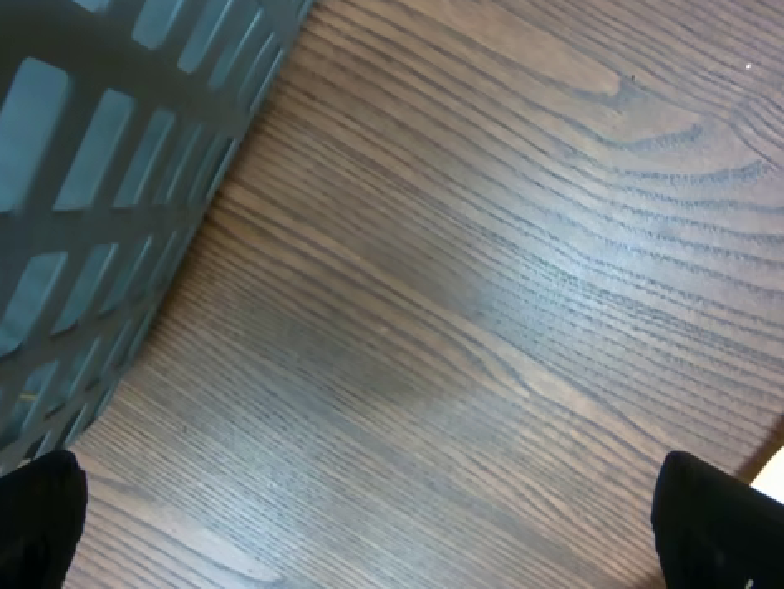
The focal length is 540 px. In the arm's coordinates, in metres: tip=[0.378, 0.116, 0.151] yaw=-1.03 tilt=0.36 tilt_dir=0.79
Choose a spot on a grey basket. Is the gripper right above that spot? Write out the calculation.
Grey basket: at (33, 156)
Going straight down, the gripper lands at: (392, 328)
Error right in the picture ~ -0.059 m
Error up in the picture ~ 0.057 m
Picture right, in the arm's axes = (cos(yaw), sin(yaw)) = (cos(-1.03), sin(-1.03)) = (0.515, -0.857)
Picture up, in the arm's axes = (-sin(yaw), cos(yaw)) = (0.857, 0.515)
Move = error right * picture right + error up * picture up = -0.059 * (0.515, -0.857) + 0.057 * (0.857, 0.515) = (0.018, 0.080) m
New position = tip + move = (0.378, 0.116) + (0.018, 0.080) = (0.396, 0.196) m
Length of the move = sqrt(0.018**2 + 0.080**2) = 0.082 m
Lined up (within 0.02 m)? 0.082 >= 0.02, so no
